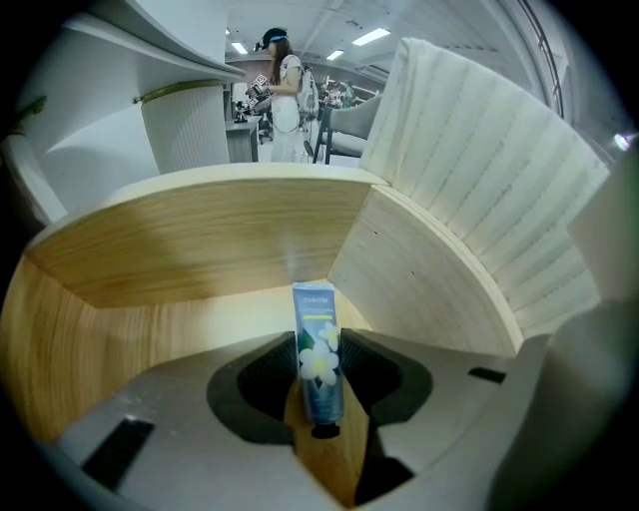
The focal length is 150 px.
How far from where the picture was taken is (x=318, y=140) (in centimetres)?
86.8

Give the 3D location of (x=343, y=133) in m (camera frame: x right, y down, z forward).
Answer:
(0.142, -0.673, 0.672)

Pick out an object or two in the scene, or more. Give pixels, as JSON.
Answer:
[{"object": "small blue makeup tube", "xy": [318, 358]}]

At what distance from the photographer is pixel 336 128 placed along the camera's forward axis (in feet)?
2.20

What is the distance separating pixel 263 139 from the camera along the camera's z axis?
2.72m

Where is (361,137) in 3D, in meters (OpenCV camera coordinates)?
(0.235, -0.642, 0.660)

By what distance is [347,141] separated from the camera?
0.74m

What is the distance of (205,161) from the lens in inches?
15.85

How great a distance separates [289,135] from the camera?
1.12 m

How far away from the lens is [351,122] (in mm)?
608

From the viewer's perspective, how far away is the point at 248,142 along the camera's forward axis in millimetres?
1007
